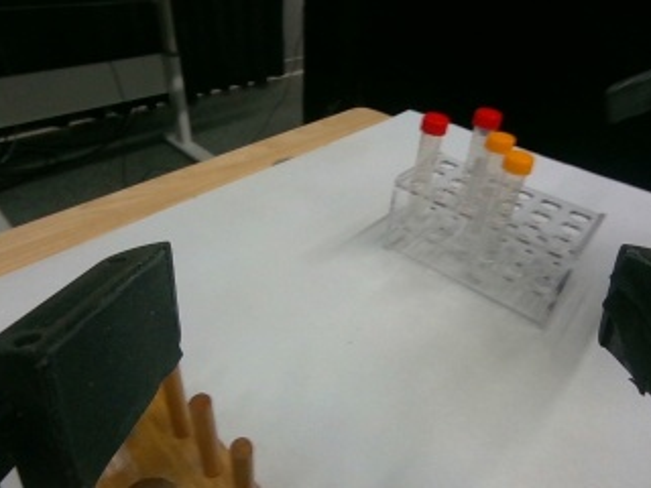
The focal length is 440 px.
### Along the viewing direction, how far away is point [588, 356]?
~316 millimetres

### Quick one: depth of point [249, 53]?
~2506 millimetres

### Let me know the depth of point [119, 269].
~78 millimetres

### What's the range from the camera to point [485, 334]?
~330 millimetres

